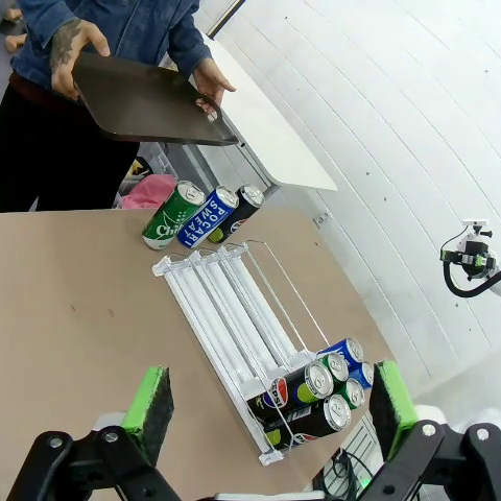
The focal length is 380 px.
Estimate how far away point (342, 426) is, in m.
0.48
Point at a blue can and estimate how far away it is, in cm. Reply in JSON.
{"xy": [221, 203], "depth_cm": 65.1}
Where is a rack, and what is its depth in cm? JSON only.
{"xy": [249, 349], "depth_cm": 65.9}
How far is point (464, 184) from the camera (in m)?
1.59
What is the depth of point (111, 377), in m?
0.48
